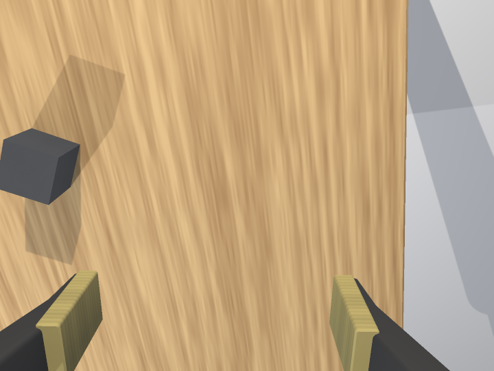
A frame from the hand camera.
(1) Which way to the spot at (347, 126) from the tool tip, left or right?
Solution: Right
(2) Is the fingertip distance to the block near (37, 165) shorter than 10 inches?
Solution: Yes
(3) Determine the lateral and vertical displacement of the end effector required to align it with the spot at (237, 327) in the gripper frame.
Solution: Right 0.1 inches; down 5.2 inches
(4) How far ahead of your fingertips is the spot at (151, 255), counting only the way the gripper faces?
Solution: 6.0 inches
(5) what's the forward distance to the spot at (237, 327) from the fingertips along the approach axis
Solution: 6.1 inches
(6) remaining fingertip advance to the spot at (347, 126)?
Solution: 5.9 inches
(7) Is the spot at (151, 255) on the gripper's right or left side?
Solution: Left
(8) Please tell me if, in the camera image, the end effector must shift up or down to be aimed at the spot at (347, 126).
Solution: Up
